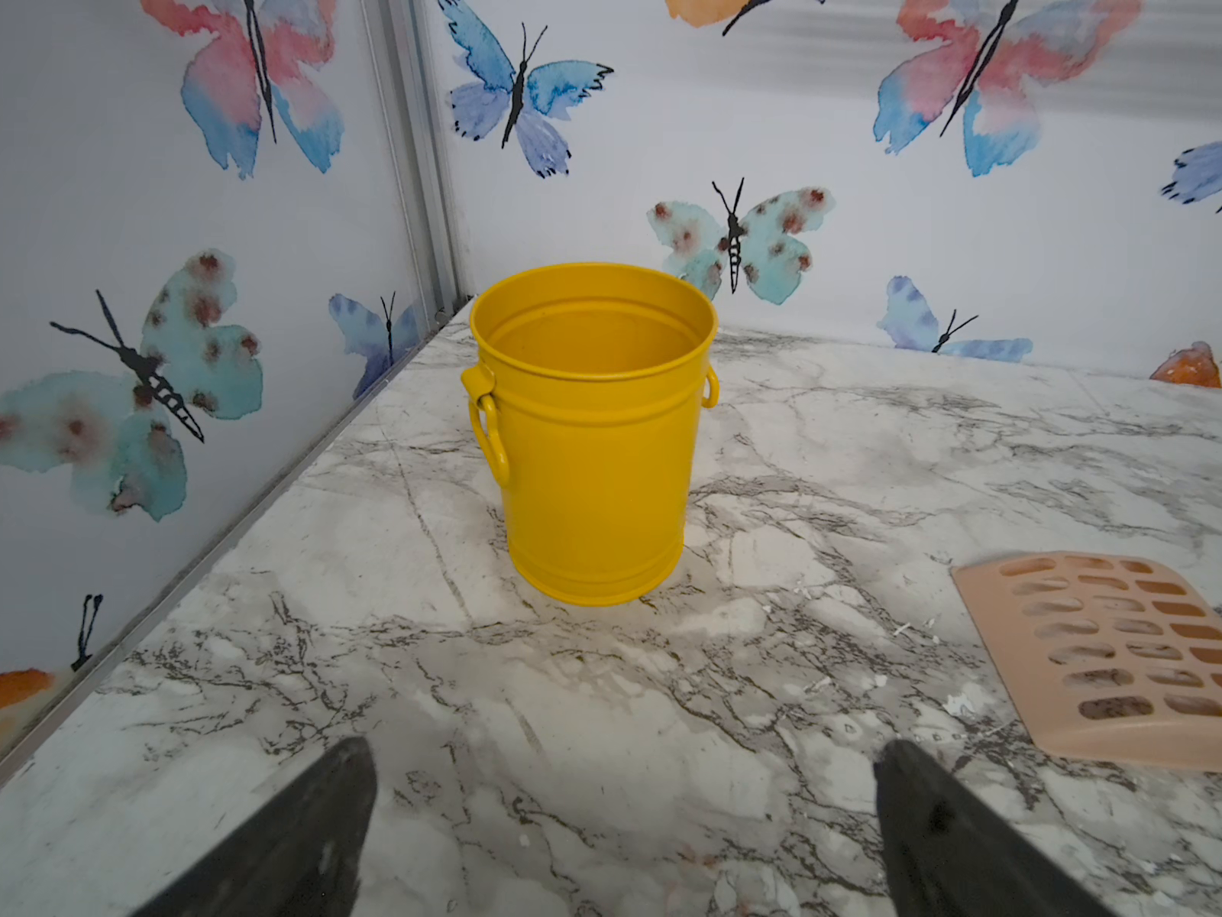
the yellow bucket breadth: 8.6 centimeters.
the peach scoop depth (from camera): 20.0 centimeters.
